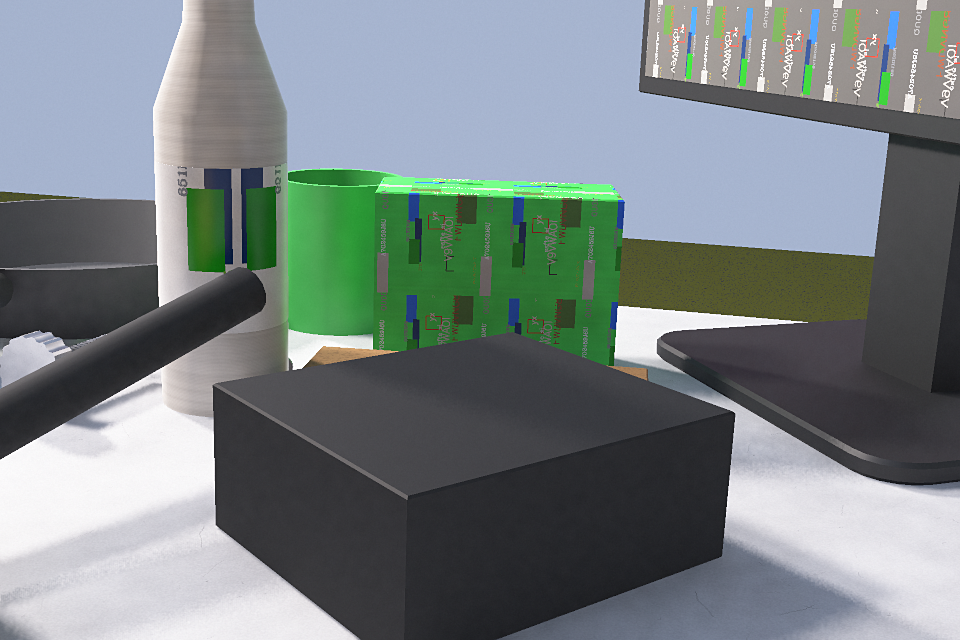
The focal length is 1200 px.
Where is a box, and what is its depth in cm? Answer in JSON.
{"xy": [468, 484], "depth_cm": 34.4}
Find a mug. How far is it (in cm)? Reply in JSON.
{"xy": [331, 250], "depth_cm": 68.2}
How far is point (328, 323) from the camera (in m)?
0.69
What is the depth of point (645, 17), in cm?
83.5
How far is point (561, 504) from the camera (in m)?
0.37
